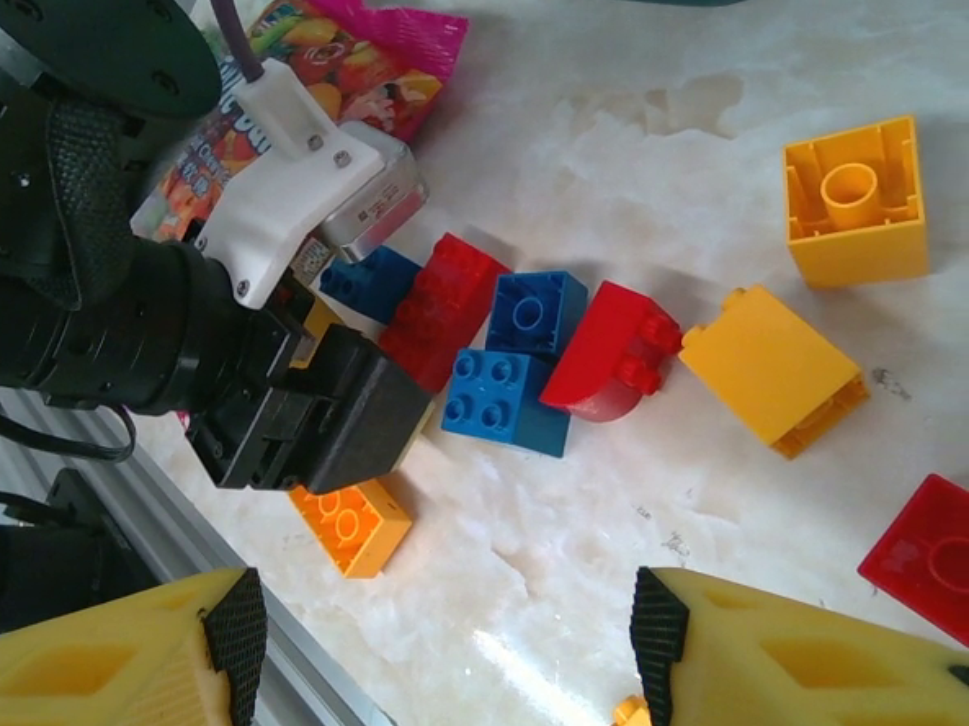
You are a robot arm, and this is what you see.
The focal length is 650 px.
Q1. What advance is still needed to bring the fingertips level with the red lego near column 920, row 561? Give it in centimeters. No need to be exact. Reply in plain English.
A1. The axial distance from the jaws to the red lego near column 920, row 561 is 5 cm.

Q2. I need to line up with the blue lego near column 495, row 389. How far sideways? Give it in centimeters. No need to be exact. Reply in plain English.
A2. For the fingers to line up with the blue lego near column 495, row 389, the hand should shift 2 cm to the right.

Q3. how far do the fingers have to go forward to get to the blue lego near column 495, row 389
Give it in centimeters. No need to be exact. Reply in plain English.
A3. The approach-axis offset between the TCP and the blue lego near column 495, row 389 is 13 cm.

Q4. Which way should the end effector shift to line up with the red lego near column 920, row 561, left or right? Reply in plain English.
A4. The red lego near column 920, row 561 lies to the gripper's right.

